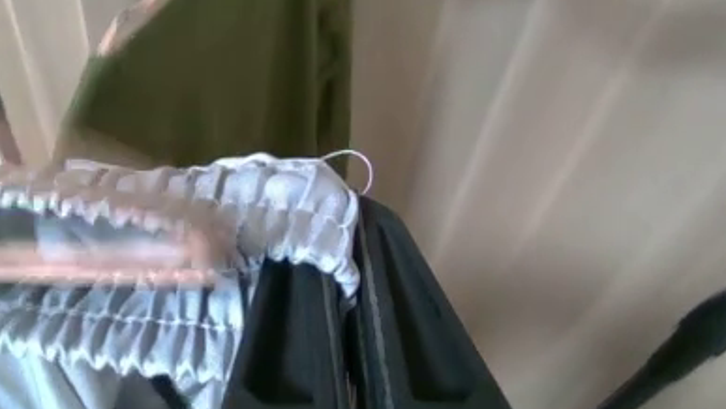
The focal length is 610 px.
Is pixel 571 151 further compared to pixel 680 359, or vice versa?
pixel 571 151

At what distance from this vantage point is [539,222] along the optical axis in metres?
0.81

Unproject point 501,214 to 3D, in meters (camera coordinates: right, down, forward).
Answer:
(0.175, 0.015, 0.816)

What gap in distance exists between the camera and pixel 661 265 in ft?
2.59

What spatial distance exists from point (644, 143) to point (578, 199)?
0.11 meters

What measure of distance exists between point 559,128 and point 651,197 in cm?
13.6

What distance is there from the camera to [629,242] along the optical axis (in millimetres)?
781

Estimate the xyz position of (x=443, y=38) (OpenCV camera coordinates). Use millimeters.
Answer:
(79, -169, 648)

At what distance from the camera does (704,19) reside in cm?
55.8

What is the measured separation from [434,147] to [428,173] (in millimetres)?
48

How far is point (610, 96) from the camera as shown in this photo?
0.64 metres

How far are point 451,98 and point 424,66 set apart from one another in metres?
0.05

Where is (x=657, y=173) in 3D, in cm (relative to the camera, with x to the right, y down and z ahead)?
(31.1, -3.2, 69.2)

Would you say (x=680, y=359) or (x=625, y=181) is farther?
(x=625, y=181)

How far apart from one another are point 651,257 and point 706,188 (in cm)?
13.1

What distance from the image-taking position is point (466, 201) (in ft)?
2.69

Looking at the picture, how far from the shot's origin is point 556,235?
81.4 centimetres

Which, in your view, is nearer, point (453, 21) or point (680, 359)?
point (680, 359)

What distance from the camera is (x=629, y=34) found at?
587 millimetres

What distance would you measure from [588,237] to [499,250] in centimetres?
12.0

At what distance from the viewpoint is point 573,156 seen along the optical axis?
712 mm
